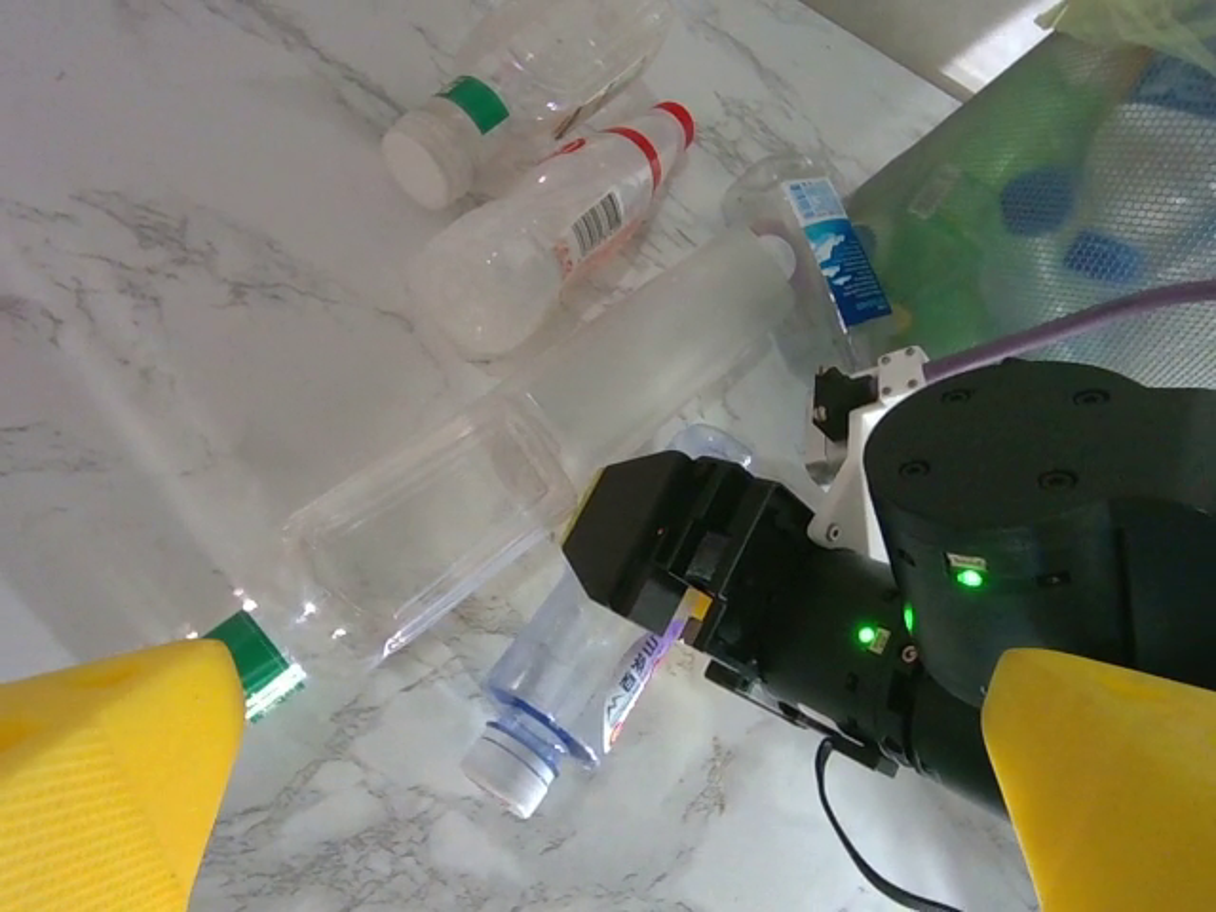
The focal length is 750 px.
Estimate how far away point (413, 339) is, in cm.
33.1
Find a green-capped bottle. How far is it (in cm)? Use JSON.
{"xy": [512, 86], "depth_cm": 33.5}
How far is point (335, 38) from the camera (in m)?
0.350
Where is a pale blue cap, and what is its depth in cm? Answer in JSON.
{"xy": [512, 772], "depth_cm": 26.2}
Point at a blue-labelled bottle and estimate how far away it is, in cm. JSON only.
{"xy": [808, 230], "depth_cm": 41.1}
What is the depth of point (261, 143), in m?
0.319
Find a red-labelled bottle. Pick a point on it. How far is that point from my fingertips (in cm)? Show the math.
Where the fingertips would meet: pixel (613, 684), depth ≈ 9.5 cm
Red-labelled bottle: pixel (550, 211), depth ≈ 31.6 cm
Ahead = object depth − fingertip depth = 31.6 − 9.5 = 22.1 cm
Right of the fingertips ≈ -2.5 cm
Down from the fingertips ≈ -13.2 cm
Total distance = √(ahead² + right² + down²) = √(22.1² + (-2.5)² + (-13.2)²) = 25.9 cm
